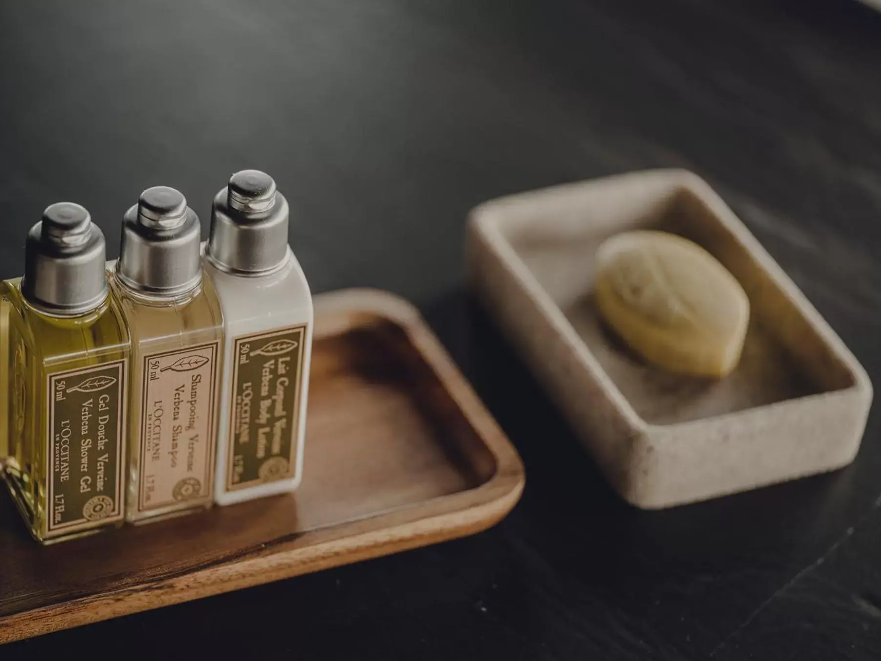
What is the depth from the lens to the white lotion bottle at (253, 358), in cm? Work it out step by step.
Edge pixels: (250, 169), (265, 497)
Actual size across the line of sight ~ 11.4 cm
Size in pixels = sqrt((265 - 250)**2 + (497 - 169)**2) = 328 px
Focal length ~ 2560 px
Depth = focal length * actual size / size in pixels = 2560 * 11.4 / 328 = 89.0 cm
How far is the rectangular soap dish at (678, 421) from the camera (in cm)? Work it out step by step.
Edge pixels: (566, 185), (777, 483)
Actual size across the line of sight ~ 14.4 cm
Size in pixels = sqrt((777 - 566)**2 + (483 - 185)**2) = 365 px
Depth = focal length * actual size / size in pixels = 2560 * 14.4 / 365 = 101.0 cm
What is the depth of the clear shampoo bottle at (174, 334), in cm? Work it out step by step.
Edge pixels: (157, 186), (178, 515)
Actual size across the line of sight ~ 11.3 cm
Size in pixels = sqrt((178 - 157)**2 + (515 - 186)**2) = 330 px
Depth = focal length * actual size / size in pixels = 2560 * 11.3 / 330 = 87.7 cm
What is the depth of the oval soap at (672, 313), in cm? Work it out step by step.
Edge pixels: (595, 303), (749, 303)
Actual size across the line of sight ~ 6.1 cm
Size in pixels = 749 - 595 = 154 px
Depth = focal length * actual size / size in pixels = 2560 * 6.1 / 154 = 101.4 cm
